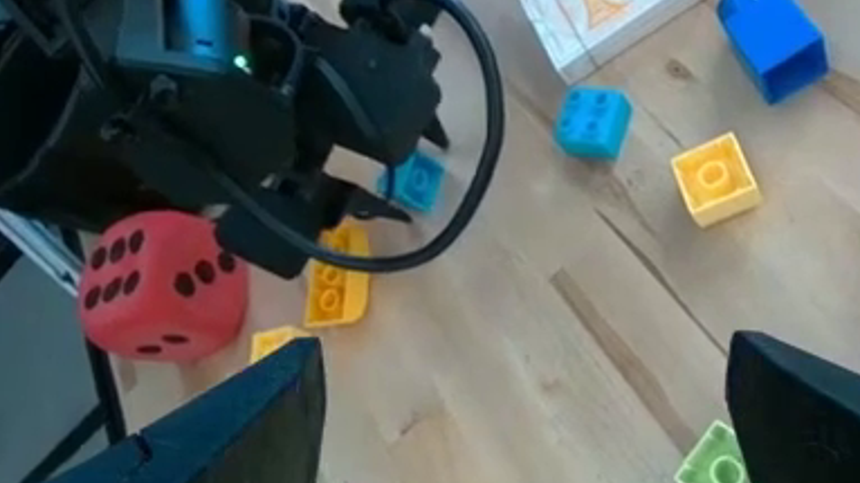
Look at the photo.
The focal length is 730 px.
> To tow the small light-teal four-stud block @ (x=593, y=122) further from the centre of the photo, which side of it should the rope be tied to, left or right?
Right
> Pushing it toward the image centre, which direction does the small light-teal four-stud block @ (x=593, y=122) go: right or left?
Left
